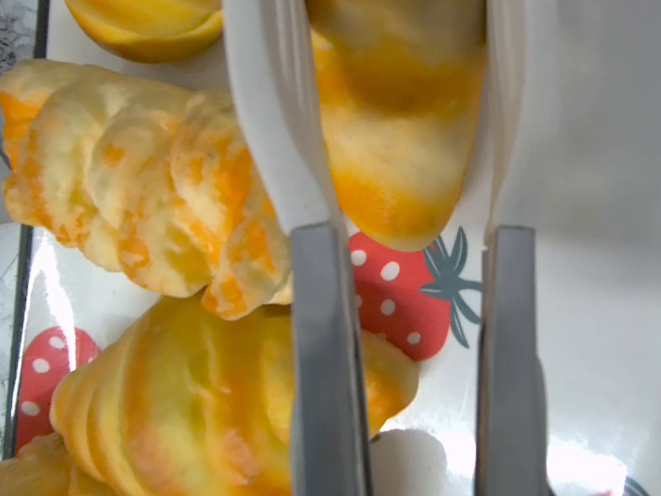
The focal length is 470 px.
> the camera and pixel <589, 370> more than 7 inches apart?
no
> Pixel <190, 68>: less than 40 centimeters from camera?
yes
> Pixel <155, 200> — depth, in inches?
5.6 inches
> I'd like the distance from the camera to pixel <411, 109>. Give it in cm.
10.9 centimeters
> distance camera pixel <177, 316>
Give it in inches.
6.2 inches
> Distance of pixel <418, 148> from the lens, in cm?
11.3 centimeters
